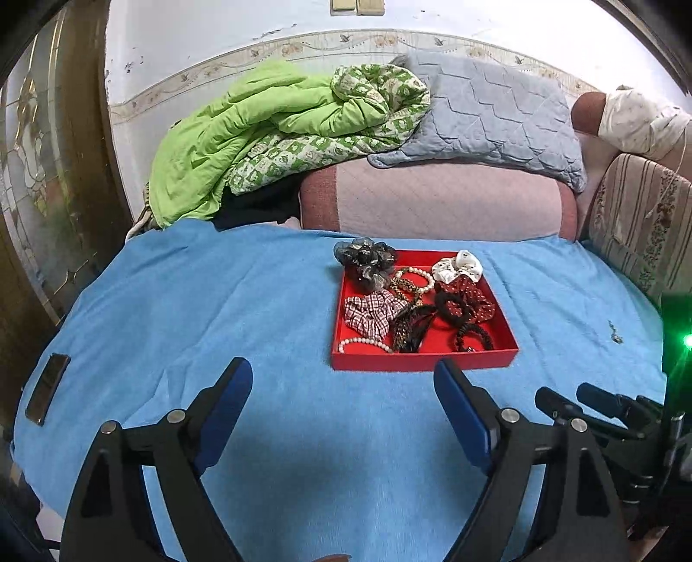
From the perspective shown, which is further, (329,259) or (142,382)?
(329,259)

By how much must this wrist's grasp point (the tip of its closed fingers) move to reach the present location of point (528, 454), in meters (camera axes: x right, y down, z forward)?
(0.051, 0.011, -0.082)

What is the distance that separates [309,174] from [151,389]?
564 millimetres

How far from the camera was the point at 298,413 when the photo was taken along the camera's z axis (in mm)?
265

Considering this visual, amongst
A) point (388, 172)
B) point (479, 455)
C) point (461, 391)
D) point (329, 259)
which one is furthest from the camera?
point (388, 172)

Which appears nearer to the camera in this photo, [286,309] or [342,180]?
[286,309]

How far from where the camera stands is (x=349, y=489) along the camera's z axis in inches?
7.63

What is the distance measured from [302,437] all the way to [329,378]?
0.270 feet

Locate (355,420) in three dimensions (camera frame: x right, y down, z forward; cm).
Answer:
(1.2, 14.0, 25.8)

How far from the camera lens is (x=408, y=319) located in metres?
0.323

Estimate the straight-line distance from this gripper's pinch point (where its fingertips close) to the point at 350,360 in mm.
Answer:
176

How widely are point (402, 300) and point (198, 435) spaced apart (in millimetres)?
337

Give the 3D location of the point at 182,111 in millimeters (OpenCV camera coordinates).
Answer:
(-609, -666, 696)

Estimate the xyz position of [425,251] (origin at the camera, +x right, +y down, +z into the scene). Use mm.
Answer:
(146, -66, 460)

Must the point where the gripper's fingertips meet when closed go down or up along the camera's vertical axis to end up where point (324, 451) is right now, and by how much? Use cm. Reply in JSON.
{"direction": "down", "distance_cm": 12.7}

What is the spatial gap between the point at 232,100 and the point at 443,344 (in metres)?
0.772

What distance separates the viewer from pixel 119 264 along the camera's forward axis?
20.15 inches

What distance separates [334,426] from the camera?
0.252m

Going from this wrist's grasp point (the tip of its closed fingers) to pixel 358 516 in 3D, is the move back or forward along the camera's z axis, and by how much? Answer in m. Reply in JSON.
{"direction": "forward", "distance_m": 0.039}

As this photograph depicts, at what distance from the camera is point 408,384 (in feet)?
0.955

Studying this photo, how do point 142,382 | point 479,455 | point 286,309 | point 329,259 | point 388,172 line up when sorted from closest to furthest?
point 479,455 < point 142,382 < point 286,309 < point 329,259 < point 388,172

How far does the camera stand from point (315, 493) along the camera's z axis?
0.190 metres

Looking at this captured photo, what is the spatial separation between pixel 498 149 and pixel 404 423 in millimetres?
637

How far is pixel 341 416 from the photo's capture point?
0.262 m

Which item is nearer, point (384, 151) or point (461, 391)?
point (461, 391)

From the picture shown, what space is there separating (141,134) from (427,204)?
116.0cm

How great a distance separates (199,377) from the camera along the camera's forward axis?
29.4 centimetres
